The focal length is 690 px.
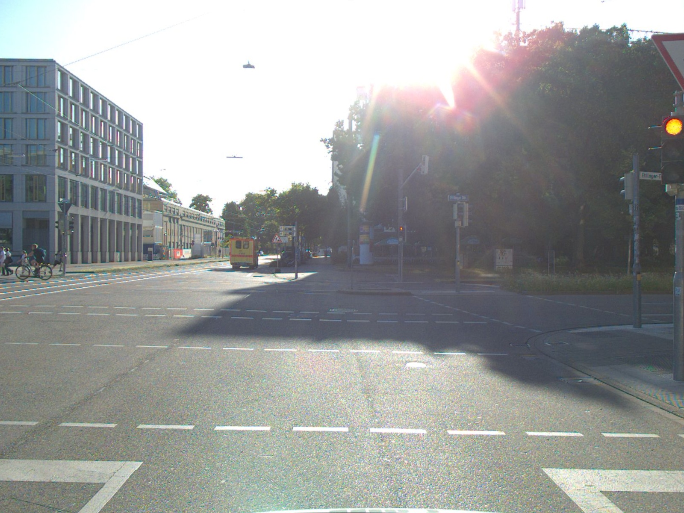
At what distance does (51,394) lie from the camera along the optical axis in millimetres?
7513

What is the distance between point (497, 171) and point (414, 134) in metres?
8.07

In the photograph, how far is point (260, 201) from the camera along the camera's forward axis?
3094 inches

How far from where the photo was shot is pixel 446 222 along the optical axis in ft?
158

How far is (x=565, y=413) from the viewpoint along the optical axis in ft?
22.8

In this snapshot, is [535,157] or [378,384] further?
[535,157]

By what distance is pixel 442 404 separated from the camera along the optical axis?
7379mm

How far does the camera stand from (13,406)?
6927mm

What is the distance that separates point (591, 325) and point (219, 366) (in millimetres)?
9703

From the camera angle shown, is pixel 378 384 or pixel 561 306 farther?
pixel 561 306

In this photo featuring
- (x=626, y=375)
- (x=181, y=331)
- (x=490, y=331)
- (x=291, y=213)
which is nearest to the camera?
(x=626, y=375)

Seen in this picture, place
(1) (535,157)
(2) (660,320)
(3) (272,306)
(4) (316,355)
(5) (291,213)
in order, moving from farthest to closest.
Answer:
(5) (291,213), (1) (535,157), (3) (272,306), (2) (660,320), (4) (316,355)

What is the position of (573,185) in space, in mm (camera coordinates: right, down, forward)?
(17456, -5137, 52019)

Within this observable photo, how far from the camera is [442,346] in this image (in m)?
12.1

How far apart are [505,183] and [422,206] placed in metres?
5.37

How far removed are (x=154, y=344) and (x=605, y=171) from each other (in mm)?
39806

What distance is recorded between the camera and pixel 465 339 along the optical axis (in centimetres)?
1322

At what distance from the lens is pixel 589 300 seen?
21856 millimetres

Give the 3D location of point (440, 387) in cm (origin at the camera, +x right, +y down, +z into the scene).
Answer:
(119, 151, 833)

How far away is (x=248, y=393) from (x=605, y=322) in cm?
1107

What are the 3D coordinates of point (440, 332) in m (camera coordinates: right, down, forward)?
(2.02, 1.49, 14.15)

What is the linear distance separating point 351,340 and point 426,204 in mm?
32239

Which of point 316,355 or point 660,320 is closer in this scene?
point 316,355
